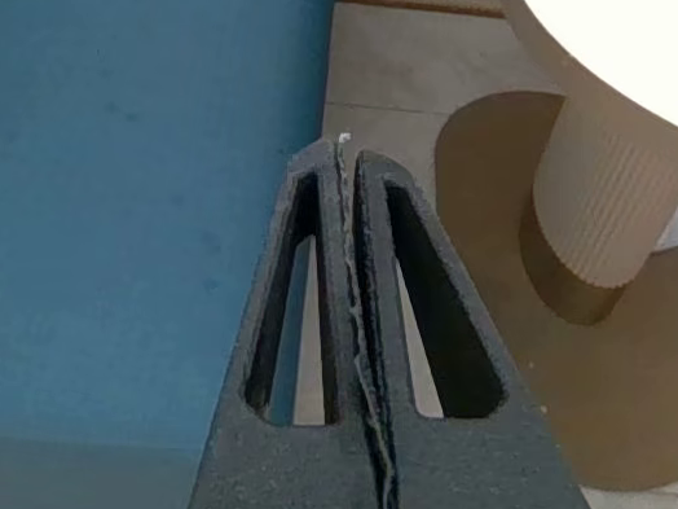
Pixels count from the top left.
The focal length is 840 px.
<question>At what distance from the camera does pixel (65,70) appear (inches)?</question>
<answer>Roughly 30.1in from the viewpoint.</answer>
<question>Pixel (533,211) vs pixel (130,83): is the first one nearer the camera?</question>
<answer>No</answer>
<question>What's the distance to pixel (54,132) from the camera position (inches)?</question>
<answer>Close to 28.1in.</answer>
